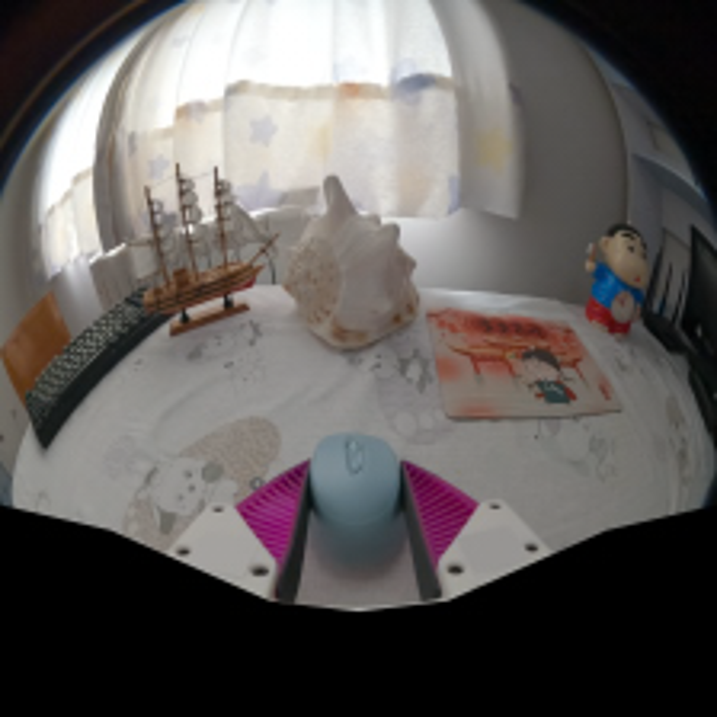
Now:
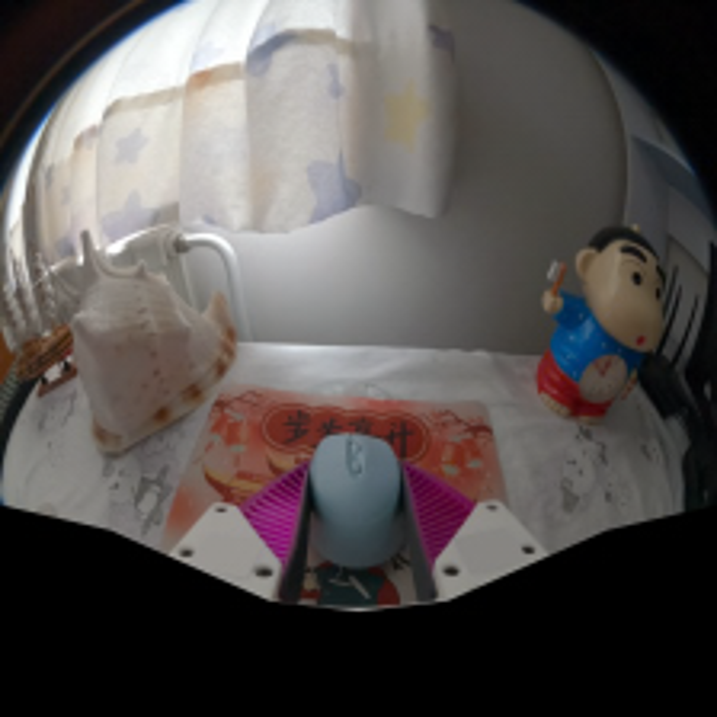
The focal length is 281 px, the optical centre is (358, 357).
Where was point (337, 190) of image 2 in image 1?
[457, 195]
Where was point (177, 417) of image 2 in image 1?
[406, 322]
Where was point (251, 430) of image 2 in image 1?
[463, 327]
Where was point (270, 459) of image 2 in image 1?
[484, 339]
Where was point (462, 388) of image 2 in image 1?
[553, 314]
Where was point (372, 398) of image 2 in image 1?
[514, 315]
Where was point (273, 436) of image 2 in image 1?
[477, 329]
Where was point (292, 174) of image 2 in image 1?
[441, 181]
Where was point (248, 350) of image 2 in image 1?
[425, 291]
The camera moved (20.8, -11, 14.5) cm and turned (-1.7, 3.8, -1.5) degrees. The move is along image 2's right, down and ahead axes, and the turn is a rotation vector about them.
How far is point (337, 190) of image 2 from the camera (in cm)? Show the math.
Match in image 1: (457, 195)
Lens distortion: too large to triangulate
Depth by eye ≈ 33.9 cm
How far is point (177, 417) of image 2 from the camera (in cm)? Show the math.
Match in image 1: (406, 322)
Lens distortion: too large to triangulate
Depth by eye ≈ 21.7 cm
